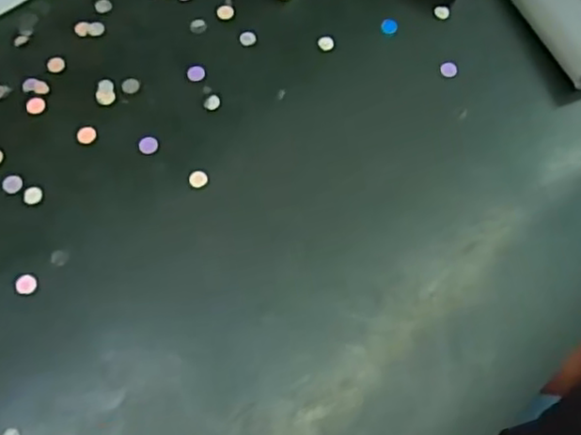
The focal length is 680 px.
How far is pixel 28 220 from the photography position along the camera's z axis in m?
0.310

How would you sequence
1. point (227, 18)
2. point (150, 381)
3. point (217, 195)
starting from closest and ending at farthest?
point (150, 381) < point (217, 195) < point (227, 18)

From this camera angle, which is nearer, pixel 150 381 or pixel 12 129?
pixel 150 381

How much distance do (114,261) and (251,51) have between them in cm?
12.1

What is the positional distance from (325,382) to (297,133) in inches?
4.55

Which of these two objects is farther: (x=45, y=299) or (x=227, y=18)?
(x=227, y=18)

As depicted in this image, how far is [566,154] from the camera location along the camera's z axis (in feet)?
1.038

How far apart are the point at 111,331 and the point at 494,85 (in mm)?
210

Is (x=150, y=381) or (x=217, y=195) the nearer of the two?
(x=150, y=381)

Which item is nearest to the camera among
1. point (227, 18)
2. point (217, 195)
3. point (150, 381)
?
point (150, 381)

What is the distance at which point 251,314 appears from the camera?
0.293m

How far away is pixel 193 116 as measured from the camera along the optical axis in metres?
0.326

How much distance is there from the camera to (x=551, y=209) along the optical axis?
30.4 centimetres

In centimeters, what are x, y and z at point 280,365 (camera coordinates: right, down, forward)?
(-0.4, 6.0, 28.3)

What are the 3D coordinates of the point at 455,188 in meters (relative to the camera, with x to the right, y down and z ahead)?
(0.076, -0.013, 0.310)

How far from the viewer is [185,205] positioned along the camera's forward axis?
0.311 m

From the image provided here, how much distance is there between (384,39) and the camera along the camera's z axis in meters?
0.341

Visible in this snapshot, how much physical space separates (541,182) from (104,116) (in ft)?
0.679

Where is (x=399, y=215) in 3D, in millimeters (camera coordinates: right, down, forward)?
(49, -1, 305)

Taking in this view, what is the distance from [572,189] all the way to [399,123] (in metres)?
0.087

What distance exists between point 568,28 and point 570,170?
0.073 m

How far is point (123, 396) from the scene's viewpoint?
281 millimetres

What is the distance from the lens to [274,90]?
33.0cm
